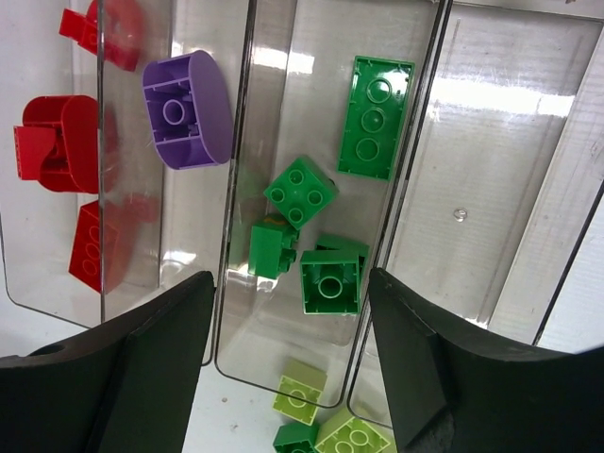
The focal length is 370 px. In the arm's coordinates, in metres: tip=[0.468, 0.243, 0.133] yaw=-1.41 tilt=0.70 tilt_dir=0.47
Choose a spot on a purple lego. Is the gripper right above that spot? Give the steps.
Purple lego: pixel (183, 87)
Where the gripper would land: (333, 227)
Error right in the image ≈ -0.074 m
Error up in the image ≈ 0.083 m
Image right, in the arm's axes = (cos(yaw), sin(yaw)) = (cos(-1.41), sin(-1.41)) = (0.160, -0.987)
Image up, in the arm's axes = (-sin(yaw), cos(yaw)) = (0.987, 0.160)
Move = error right × image right + error up × image up = -0.074 × (0.160, -0.987) + 0.083 × (0.987, 0.160) = (0.070, 0.086) m
Goal = tip + move = (0.468, 0.243) + (0.070, 0.086) = (0.538, 0.329) m
Length of the move = √(0.070² + 0.086²) = 0.111 m
Lined up (within 0.02 m)? 0.111 ≥ 0.02, so no
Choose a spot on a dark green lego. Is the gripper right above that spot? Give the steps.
Dark green lego: pixel (380, 85)
Where the gripper would land: (333, 227)
Error right in the image ≈ 0.028 m
Error up in the image ≈ 0.084 m
Image right, in the arm's axes = (cos(yaw), sin(yaw)) = (cos(-1.41), sin(-1.41)) = (0.160, -0.987)
Image up, in the arm's axes = (-sin(yaw), cos(yaw)) = (0.987, 0.160)
Move = error right × image right + error up × image up = 0.028 × (0.160, -0.987) + 0.084 × (0.987, 0.160) = (0.087, -0.014) m
Goal = tip + move = (0.468, 0.243) + (0.087, -0.014) = (0.555, 0.229) m
Length of the move = √(0.087² + (-0.014)²) = 0.088 m
Lined up (within 0.02 m)? 0.088 ≥ 0.02, so no
